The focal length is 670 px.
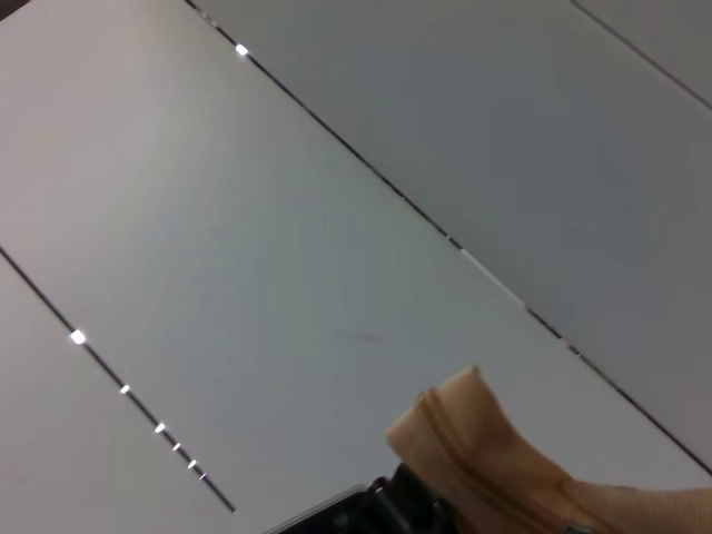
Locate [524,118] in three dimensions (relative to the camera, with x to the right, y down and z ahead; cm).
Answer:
(14.2, -13.3, 59.7)

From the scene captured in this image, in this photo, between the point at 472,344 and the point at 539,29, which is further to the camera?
the point at 472,344

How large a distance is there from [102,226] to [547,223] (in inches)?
20.99

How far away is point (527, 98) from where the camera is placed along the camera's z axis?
57.6 centimetres

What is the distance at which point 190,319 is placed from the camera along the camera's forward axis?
2.638 ft

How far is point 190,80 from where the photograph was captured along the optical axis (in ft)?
3.015

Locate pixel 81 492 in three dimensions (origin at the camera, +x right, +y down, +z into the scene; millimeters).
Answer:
(-301, 239, 728)

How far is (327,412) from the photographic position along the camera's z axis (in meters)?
0.774

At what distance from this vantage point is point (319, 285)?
82.6 centimetres

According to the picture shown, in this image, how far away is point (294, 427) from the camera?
2.513 ft

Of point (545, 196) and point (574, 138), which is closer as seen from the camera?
point (574, 138)

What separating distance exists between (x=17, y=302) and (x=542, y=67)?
640 mm

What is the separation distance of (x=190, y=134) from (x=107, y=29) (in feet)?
0.673

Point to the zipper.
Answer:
[450, 445]

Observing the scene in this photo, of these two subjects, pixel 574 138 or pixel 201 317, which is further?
pixel 201 317

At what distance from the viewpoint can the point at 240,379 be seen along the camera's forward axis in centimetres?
78.2

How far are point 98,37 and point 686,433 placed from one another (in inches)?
35.42

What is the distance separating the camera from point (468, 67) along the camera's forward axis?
60.4 cm
